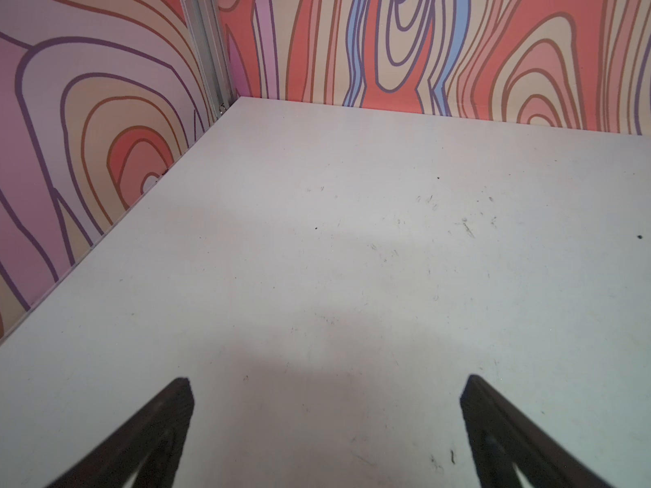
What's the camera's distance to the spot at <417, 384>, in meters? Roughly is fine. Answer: Roughly 0.16 meters from the viewpoint.
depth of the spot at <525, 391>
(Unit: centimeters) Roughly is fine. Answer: It's 16 centimeters away.
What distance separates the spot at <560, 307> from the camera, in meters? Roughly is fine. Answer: About 0.19 meters from the camera.
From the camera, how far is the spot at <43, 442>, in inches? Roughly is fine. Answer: It's 6 inches away.
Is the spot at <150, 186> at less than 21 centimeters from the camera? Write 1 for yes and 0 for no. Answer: 0
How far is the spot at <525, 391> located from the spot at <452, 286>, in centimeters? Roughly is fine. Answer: Around 7 centimeters.
